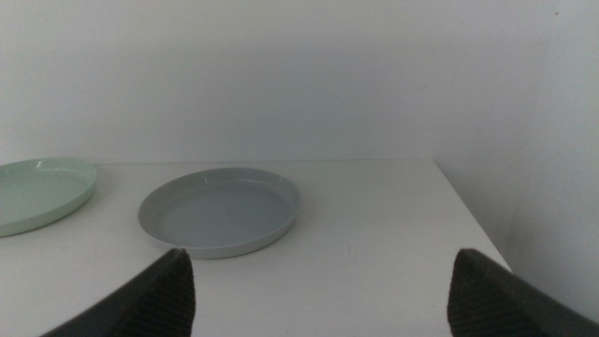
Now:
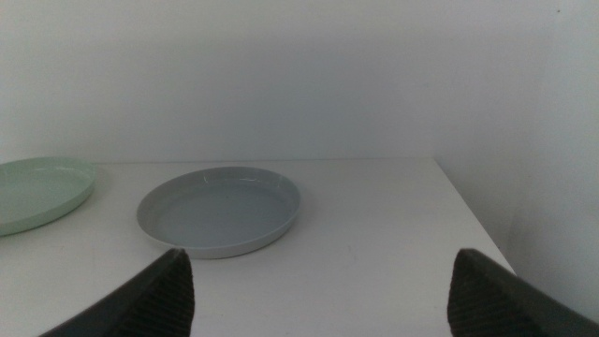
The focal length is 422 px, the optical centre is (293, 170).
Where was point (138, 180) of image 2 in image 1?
[139, 181]
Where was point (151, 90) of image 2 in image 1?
[152, 91]
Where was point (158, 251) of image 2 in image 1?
[159, 251]
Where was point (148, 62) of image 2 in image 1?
[149, 63]
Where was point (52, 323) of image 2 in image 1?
[55, 322]
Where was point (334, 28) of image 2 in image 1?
[334, 30]
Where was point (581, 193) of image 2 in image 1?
[580, 194]
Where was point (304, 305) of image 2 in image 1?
[304, 305]
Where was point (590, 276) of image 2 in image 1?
[588, 277]
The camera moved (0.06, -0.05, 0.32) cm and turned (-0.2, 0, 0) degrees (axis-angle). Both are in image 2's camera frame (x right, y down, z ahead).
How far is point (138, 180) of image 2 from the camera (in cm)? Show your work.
Same point in image 1: (139, 181)
Lens distortion: small
With the camera's turn undone = (139, 181) rotated by (0.2, 0, 0) degrees = (139, 180)
Disparity in x = 139 - 138 = 1 px, too small to triangulate
Estimated depth: about 60.4 cm
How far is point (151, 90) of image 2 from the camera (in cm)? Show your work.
Same point in image 1: (152, 91)
Lens distortion: small
With the camera's turn undone = (152, 91) rotated by (0.2, 0, 0) degrees = (152, 89)
Disparity in x = 152 - 151 = 1 px, too small to triangulate
Estimated depth: about 60.5 cm
